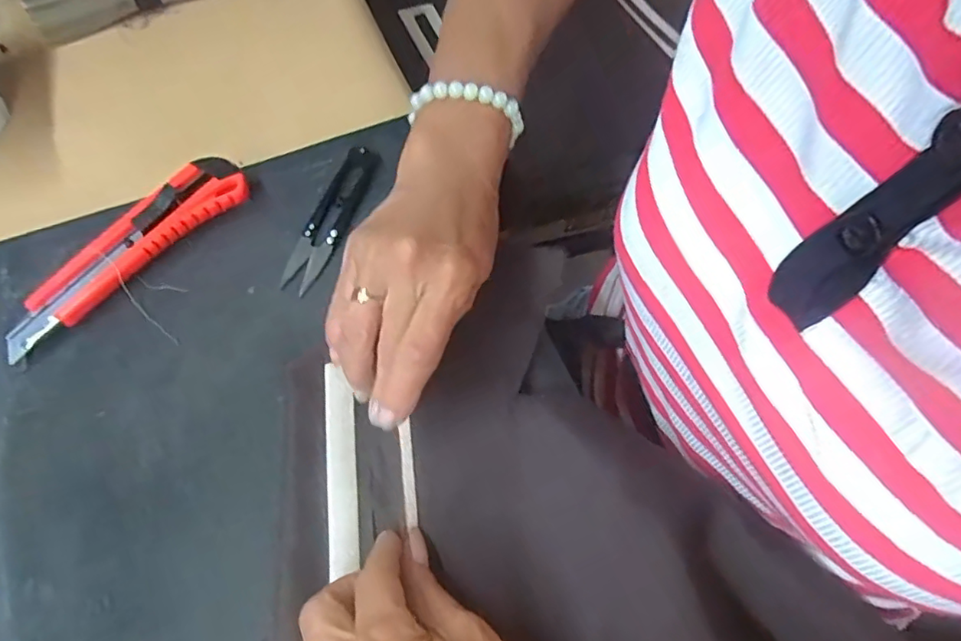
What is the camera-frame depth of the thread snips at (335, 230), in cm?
32.9
